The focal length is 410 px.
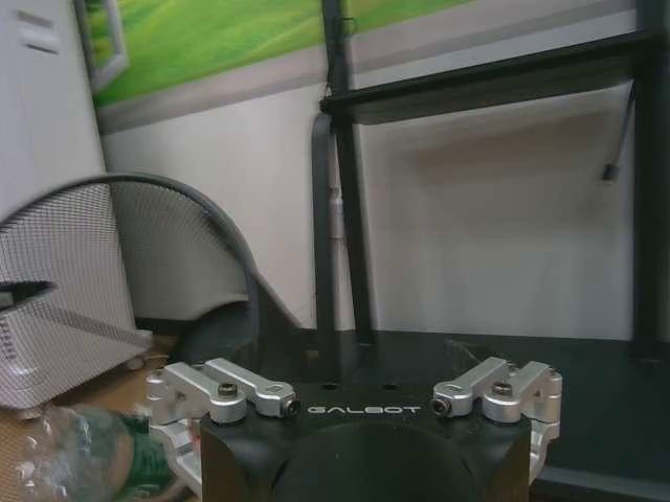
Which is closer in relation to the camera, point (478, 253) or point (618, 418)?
point (618, 418)

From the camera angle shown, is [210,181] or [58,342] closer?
[58,342]

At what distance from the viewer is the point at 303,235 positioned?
3.607 feet

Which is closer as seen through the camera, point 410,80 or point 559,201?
point 410,80

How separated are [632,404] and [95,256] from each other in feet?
3.672

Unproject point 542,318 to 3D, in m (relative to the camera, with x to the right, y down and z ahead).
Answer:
(0.456, 0.141, 0.869)

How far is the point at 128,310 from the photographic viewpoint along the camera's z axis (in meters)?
1.087

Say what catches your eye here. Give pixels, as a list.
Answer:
- bottle [79, 460]

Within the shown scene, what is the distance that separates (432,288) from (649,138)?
19.42 inches

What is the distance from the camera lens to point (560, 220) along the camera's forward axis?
2.694ft

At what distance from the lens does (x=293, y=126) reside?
1045mm

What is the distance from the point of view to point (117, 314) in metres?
1.059

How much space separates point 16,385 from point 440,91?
3.375 feet

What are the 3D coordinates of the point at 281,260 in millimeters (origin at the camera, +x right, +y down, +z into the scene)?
(-135, 23, 1147)

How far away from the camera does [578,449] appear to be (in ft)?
1.671

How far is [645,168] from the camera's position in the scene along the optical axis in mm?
661

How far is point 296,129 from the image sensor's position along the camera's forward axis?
3.420 feet

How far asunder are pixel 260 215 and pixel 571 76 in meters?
0.791
